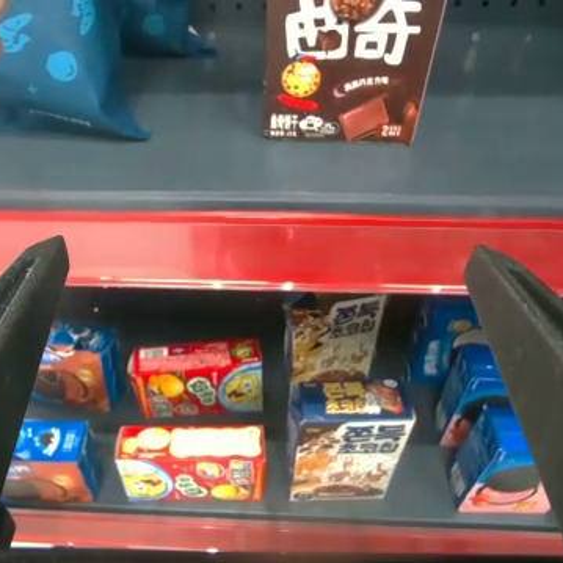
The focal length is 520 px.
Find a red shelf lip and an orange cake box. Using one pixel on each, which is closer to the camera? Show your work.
Red shelf lip: at (154, 250), depth ≈ 28.1 cm
Orange cake box: at (182, 463), depth ≈ 52.6 cm
Compare the depths: 28.1 < 52.6
Closer to the camera: red shelf lip
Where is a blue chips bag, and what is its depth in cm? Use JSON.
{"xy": [3, 63], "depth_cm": 28.7}
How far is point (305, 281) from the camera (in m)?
0.280
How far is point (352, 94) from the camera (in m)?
0.294
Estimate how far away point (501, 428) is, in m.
0.497
